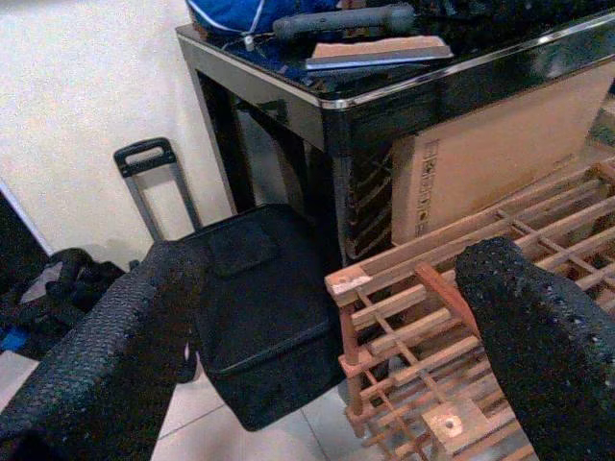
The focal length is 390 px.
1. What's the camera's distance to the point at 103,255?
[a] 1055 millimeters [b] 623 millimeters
a
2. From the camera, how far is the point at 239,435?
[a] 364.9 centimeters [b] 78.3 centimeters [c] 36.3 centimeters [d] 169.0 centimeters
b
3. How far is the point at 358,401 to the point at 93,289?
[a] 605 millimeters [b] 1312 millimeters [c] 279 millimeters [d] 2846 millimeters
a
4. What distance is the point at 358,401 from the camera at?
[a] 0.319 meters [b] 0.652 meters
b
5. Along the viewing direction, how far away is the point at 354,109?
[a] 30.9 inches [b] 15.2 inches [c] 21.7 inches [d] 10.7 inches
b
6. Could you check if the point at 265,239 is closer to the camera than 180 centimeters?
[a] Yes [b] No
a
